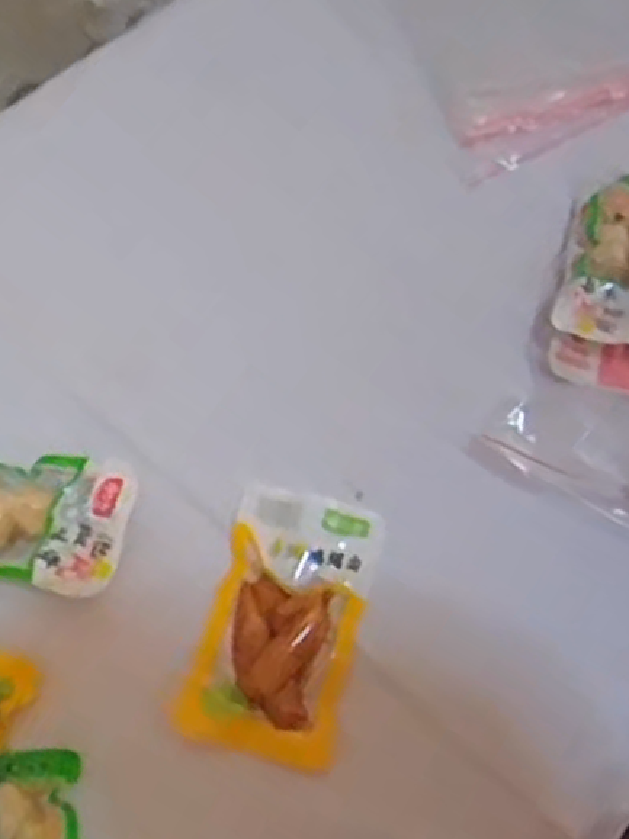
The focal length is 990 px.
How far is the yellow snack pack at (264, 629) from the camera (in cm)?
51.8
